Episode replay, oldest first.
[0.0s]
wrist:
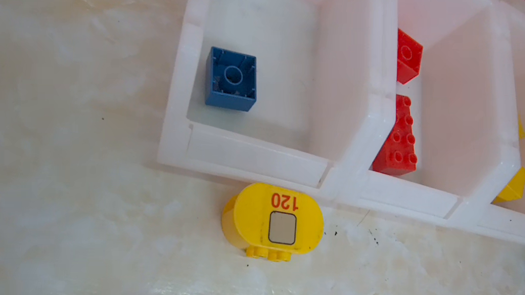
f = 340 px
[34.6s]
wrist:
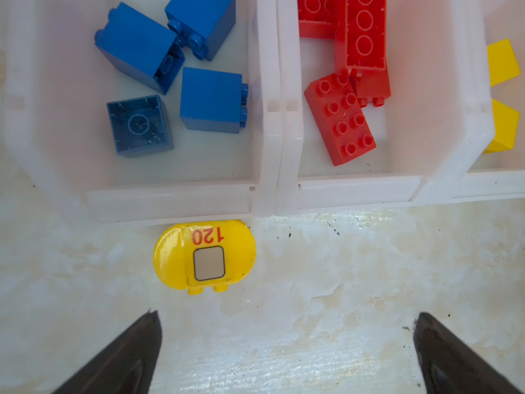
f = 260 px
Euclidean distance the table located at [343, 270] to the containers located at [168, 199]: 146 millimetres.
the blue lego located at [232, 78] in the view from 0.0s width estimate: 34 millimetres.
